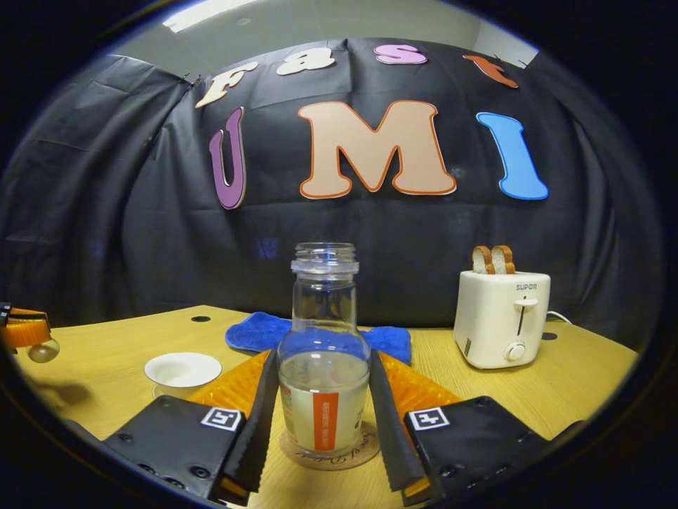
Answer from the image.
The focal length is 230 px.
**Question:** Ranking the spot at pixel (476, 366) and the spot at pixel (201, 150) by distance from the camera, which comes out farther?
**Answer:** The spot at pixel (201, 150)

**Question:** Which sits in front relative to the camera, the spot at pixel (336, 420) or the spot at pixel (397, 183)?
**Answer:** The spot at pixel (336, 420)

**Question:** Can you tell if the spot at pixel (496, 338) is more than 45cm away from the camera? Answer yes or no.
**Answer:** No

**Question:** Camera distance of the spot at pixel (415, 290), in cm?
**Answer:** Around 48.6cm

